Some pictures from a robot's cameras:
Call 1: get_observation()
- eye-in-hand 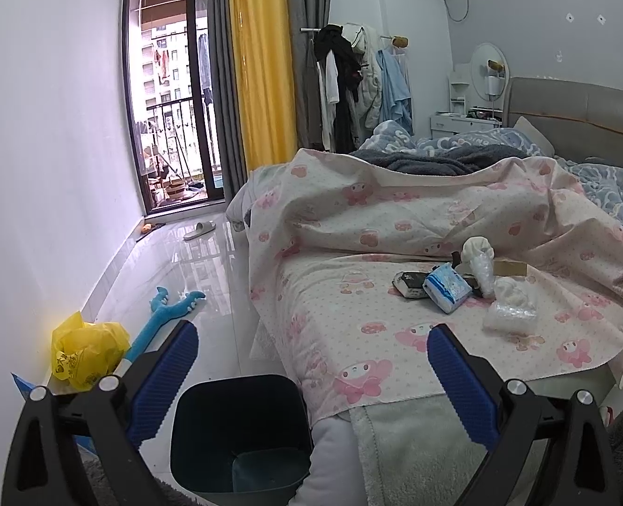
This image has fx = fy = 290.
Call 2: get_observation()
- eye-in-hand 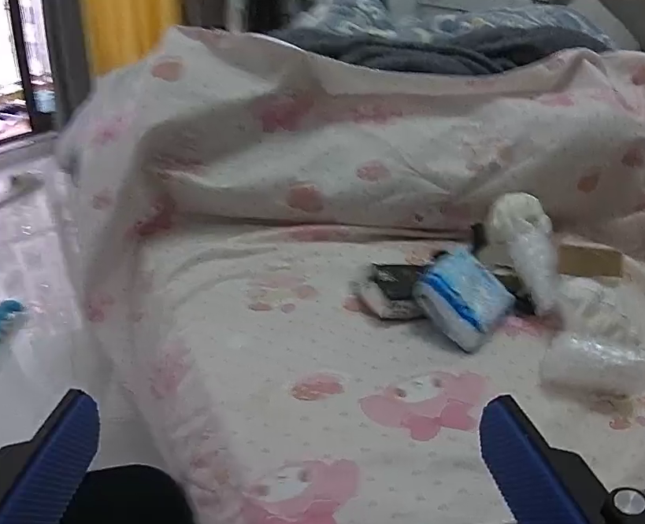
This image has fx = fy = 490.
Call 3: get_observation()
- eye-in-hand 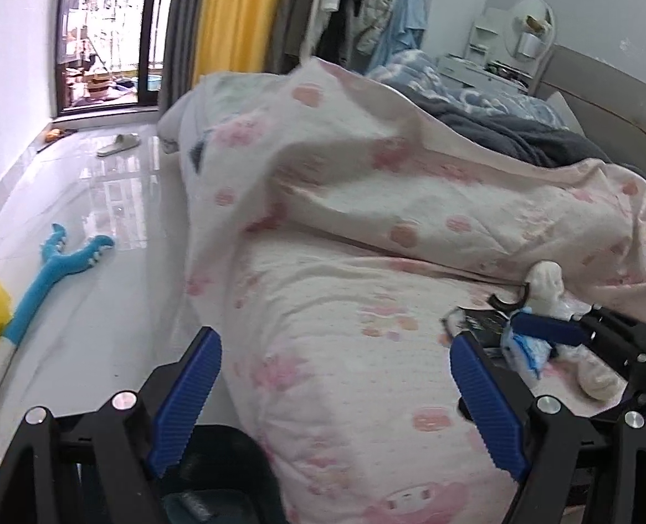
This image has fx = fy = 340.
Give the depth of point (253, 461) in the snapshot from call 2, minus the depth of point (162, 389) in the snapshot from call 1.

16.5 centimeters

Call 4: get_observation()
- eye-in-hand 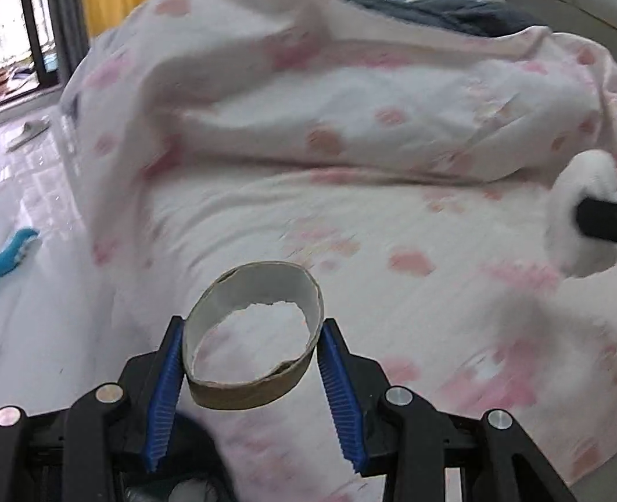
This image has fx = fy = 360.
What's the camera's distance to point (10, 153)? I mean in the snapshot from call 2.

180.8 centimeters

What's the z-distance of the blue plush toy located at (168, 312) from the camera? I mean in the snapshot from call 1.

104.2 centimeters

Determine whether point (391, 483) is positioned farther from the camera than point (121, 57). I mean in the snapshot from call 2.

No

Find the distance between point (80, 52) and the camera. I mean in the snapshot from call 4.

127.3 centimeters

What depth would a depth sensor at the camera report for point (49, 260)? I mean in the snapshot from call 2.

117.6 centimeters

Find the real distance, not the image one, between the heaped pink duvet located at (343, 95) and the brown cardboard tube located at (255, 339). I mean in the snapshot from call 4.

21.5 centimeters

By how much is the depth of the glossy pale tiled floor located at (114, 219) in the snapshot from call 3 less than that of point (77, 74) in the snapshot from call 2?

64.3 centimeters

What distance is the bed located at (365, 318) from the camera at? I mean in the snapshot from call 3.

29.2 centimeters

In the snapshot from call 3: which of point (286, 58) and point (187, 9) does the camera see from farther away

Point (286, 58)

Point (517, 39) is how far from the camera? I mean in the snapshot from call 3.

177.0 centimeters

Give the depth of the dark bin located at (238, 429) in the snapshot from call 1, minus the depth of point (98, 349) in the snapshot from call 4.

-8.2 centimeters

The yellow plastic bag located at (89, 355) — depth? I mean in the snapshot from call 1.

67.5 centimeters

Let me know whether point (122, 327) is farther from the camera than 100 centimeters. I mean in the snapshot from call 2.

No

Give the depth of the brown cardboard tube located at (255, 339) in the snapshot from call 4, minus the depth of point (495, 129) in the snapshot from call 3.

-25.7 centimeters

